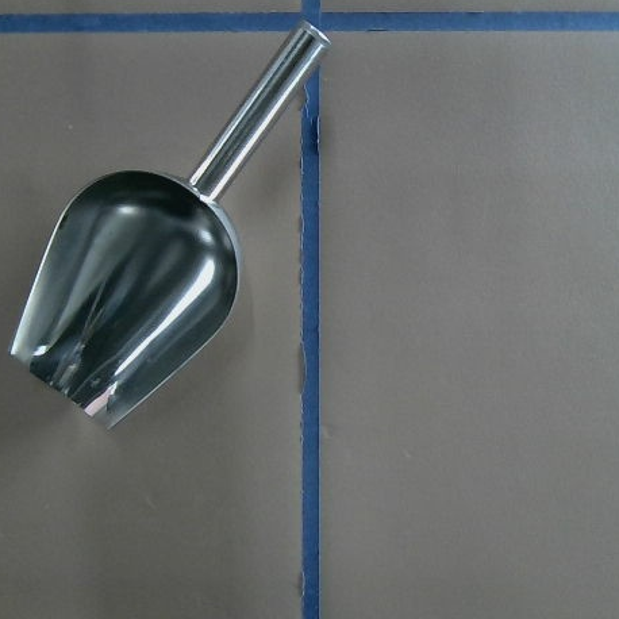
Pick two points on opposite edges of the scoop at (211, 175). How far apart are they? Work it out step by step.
True size ≈ 23.3 cm
Edge pixels: (53, 387), (319, 33)
Size in the image = √((319 - 53)² + (387 - 33)²) = 443 px
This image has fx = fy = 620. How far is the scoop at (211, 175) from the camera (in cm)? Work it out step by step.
Depth = focal length · true size / size in the image = 620 · 23.3 / 443 = 32.6 cm
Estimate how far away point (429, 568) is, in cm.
36.9
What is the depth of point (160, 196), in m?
0.31
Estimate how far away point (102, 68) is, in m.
0.34
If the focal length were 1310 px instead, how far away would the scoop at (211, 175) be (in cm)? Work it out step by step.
Depth = focal length · true size / size in the image = 1310 · 23.3 / 443 = 68.9 cm
